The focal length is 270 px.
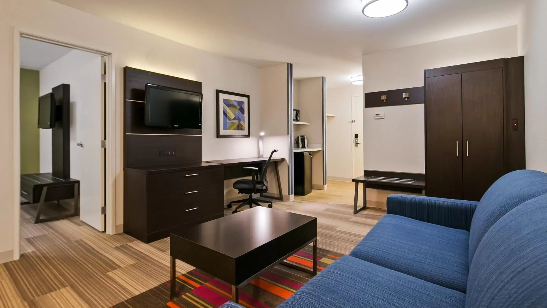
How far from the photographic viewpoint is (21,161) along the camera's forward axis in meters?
5.32

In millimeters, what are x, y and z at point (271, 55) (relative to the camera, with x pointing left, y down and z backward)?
(30, -1674, -4530)

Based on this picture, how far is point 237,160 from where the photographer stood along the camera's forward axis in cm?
442

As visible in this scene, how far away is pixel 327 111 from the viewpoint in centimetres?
749

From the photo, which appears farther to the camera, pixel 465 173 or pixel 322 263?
pixel 465 173

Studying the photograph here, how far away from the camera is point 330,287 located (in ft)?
3.82

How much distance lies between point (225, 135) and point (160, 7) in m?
2.23

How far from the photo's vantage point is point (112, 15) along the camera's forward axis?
306 cm

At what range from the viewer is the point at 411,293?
3.71 feet

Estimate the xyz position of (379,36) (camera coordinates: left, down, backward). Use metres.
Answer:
(-1.48, -1.63, -3.71)

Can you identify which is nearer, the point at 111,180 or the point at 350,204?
the point at 111,180

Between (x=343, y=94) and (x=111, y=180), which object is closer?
(x=111, y=180)

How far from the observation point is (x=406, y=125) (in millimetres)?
4128

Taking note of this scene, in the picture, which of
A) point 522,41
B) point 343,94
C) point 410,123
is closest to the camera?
point 522,41

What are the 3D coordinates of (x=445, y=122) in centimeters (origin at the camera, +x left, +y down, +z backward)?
(-213, -39, -332)

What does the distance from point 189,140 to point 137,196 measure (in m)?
1.20

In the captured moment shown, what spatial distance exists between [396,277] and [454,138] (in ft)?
8.88

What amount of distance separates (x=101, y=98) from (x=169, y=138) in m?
0.92

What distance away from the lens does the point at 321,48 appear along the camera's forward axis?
4.19m

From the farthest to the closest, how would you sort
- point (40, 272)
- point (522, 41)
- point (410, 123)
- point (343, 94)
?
point (343, 94) → point (410, 123) → point (522, 41) → point (40, 272)

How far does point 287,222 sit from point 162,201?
5.46 feet

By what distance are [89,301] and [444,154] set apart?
3.86 m

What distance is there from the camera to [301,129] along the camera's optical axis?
6.41m
